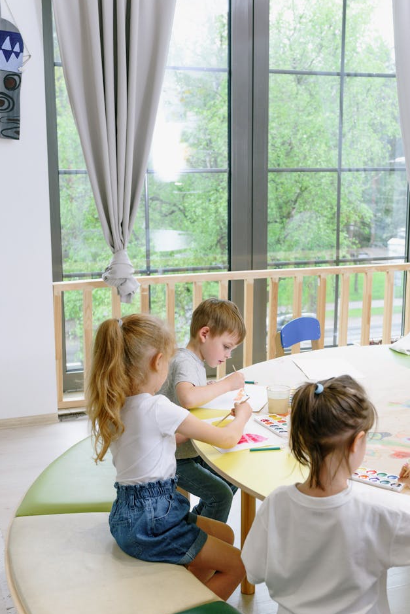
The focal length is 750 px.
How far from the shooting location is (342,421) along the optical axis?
1.33 m

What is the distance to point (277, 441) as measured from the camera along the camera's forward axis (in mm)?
1899

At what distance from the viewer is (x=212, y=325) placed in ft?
7.38

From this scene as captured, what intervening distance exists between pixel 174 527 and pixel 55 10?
2.62 m

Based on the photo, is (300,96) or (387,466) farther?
(300,96)

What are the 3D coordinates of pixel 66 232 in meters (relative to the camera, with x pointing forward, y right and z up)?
(4.00, -0.73, 0.39)

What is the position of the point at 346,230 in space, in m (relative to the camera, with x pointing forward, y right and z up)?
(4.54, 0.86, 0.46)

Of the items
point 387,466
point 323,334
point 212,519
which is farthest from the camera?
point 323,334

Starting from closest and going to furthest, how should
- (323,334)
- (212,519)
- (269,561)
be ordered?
(269,561) < (212,519) < (323,334)

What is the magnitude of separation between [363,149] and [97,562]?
11.0 ft

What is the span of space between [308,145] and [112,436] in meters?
2.97

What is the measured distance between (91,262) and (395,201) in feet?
6.34

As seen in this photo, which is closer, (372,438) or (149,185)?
(372,438)

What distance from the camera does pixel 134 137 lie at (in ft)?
12.5

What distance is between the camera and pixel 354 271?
14.4ft

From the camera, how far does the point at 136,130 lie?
12.5ft

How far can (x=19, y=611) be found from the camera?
5.60ft

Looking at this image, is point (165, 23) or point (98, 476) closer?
point (98, 476)

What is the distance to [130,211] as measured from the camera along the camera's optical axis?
12.6 ft

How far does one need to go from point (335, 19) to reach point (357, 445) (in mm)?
3521

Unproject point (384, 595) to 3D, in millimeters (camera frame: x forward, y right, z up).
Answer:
(1393, 336, -541)

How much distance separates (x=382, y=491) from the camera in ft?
5.16

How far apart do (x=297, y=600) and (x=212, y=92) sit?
3.28 metres
